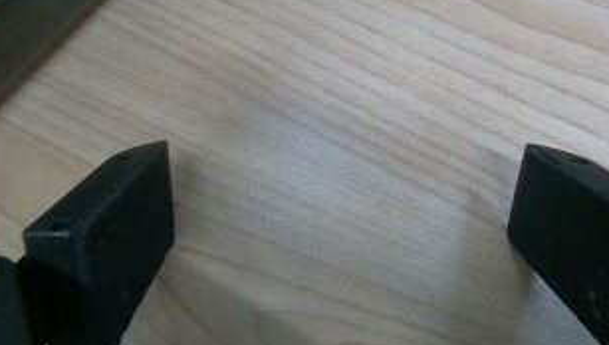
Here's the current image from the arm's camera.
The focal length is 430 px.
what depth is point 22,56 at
0.122 metres
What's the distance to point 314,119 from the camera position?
0.115 metres
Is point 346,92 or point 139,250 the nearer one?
point 139,250
